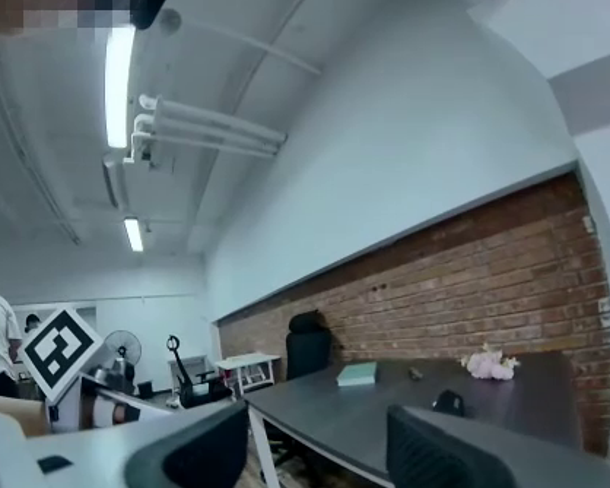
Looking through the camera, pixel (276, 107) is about 7.2 feet away.
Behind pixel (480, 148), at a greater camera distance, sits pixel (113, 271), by 9.4 feet.
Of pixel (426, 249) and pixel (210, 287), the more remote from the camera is pixel (210, 287).
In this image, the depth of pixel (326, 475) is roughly 3.0 feet.
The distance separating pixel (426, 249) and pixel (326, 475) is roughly 5.1 feet.
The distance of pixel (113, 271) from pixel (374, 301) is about 15.9 feet.
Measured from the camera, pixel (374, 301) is 4.2 feet away.
